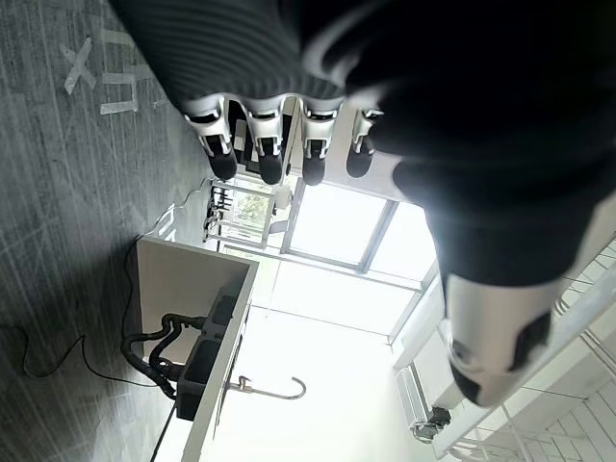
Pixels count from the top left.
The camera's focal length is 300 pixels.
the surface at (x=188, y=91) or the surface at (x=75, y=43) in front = the surface at (x=188, y=91)
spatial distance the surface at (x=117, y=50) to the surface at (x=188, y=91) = 56 inches
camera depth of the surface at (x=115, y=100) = 46 inches
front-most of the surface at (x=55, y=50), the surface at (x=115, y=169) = the surface at (x=55, y=50)
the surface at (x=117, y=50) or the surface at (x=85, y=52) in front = the surface at (x=85, y=52)
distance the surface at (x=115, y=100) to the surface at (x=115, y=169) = 11 inches
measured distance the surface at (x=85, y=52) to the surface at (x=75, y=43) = 2 inches
